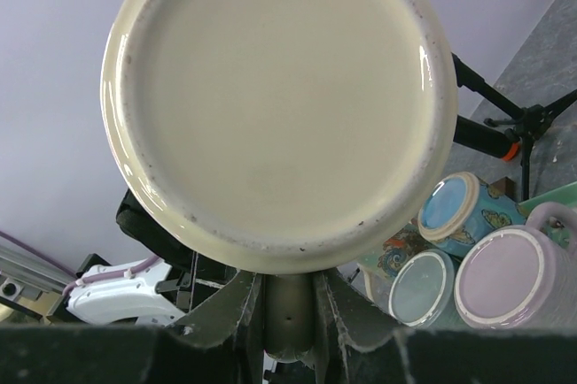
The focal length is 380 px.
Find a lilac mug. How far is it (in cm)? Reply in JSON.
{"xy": [526, 287], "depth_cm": 30.4}
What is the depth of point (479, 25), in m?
0.678
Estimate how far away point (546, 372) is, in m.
0.032
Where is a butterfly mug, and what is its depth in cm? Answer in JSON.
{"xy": [466, 210], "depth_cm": 37.2}
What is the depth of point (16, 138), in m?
0.681
